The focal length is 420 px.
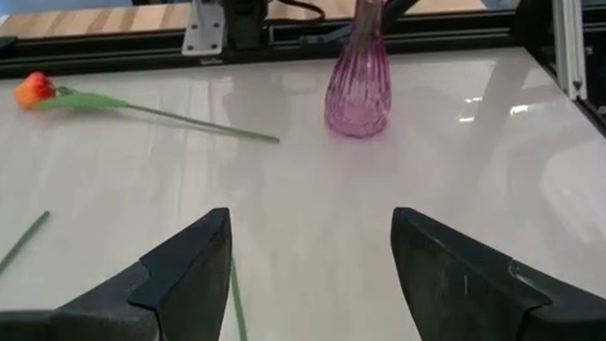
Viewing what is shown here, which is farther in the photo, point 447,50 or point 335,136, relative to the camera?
point 447,50

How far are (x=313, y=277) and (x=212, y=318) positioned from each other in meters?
0.252

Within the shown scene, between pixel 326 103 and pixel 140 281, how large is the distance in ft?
1.292

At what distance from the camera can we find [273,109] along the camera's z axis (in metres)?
0.466

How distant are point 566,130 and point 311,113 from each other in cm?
26.6

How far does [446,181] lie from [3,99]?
20.22 inches

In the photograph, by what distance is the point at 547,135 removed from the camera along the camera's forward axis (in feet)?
1.456

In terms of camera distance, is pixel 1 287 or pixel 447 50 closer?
pixel 1 287

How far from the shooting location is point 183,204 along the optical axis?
1.226 feet

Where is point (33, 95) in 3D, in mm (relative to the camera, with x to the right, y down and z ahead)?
(-308, -86, 448)

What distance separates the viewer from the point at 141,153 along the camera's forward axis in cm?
41.7

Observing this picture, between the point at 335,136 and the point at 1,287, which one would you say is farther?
the point at 335,136

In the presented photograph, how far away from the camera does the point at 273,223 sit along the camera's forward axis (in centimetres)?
36.3

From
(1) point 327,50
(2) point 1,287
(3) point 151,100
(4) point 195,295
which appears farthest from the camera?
(1) point 327,50

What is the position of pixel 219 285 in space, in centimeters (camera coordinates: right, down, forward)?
(-1.8, 2.5, 9.1)

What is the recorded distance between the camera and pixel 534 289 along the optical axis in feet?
0.219

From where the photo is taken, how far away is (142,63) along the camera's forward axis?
1.679ft

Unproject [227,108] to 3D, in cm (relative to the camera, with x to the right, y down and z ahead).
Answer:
(-8.7, -7.1, 46.7)

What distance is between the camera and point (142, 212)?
1.203ft

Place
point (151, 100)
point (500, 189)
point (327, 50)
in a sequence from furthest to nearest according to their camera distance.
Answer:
point (327, 50)
point (151, 100)
point (500, 189)

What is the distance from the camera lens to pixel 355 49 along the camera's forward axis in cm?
38.5

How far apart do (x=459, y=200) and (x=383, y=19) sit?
25.0 cm

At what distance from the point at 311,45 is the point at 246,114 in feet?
0.449
